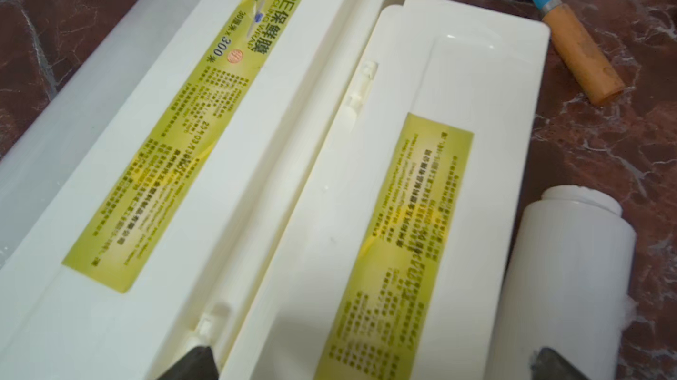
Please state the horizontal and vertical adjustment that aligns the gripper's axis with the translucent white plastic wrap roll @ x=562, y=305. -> Shift 0.09 metres right and 0.03 metres down.
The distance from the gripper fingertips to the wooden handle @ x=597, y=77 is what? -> Around 0.25 metres, I'd say.
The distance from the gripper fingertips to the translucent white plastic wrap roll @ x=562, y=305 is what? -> Around 0.11 metres, I'd say.
